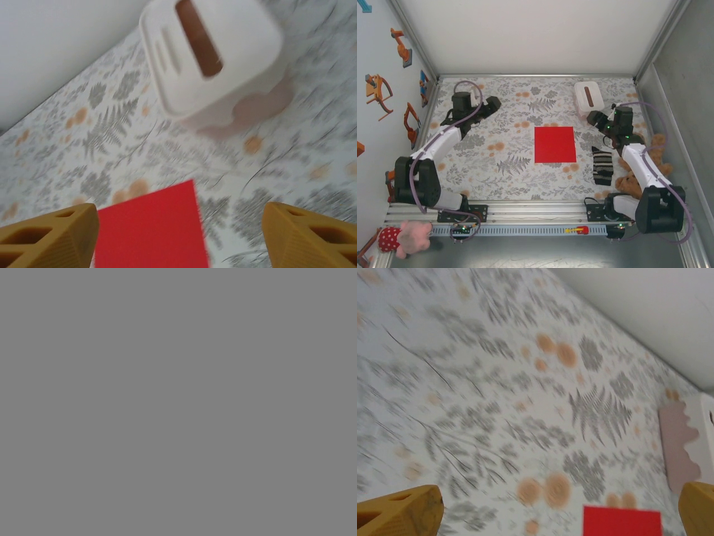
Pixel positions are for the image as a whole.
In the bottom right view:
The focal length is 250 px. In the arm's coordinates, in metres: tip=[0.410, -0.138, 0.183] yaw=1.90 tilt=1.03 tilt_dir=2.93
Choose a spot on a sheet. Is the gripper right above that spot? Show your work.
Sheet: pixel (621, 529)
Where the gripper would land: (436, 500)
Error right in the picture ≈ 0.263 m
Error up in the picture ≈ -0.039 m
Picture right, in the arm's axes = (cos(yaw), sin(yaw)) = (cos(1.90), sin(1.90)) = (-0.323, 0.946)
Picture up, in the arm's axes = (-sin(yaw), cos(yaw)) = (-0.946, -0.323)
Move = error right × picture right + error up × picture up = 0.263 × (-0.323, 0.946) + (-0.039) × (-0.946, -0.323) = (-0.048, 0.261) m
New position = tip + move = (0.410, -0.138) + (-0.048, 0.261) = (0.362, 0.123) m
Length of the move = √((-0.048)² + 0.261²) = 0.265 m
Lined up (within 0.02 m)? 0.265 ≥ 0.02, so no
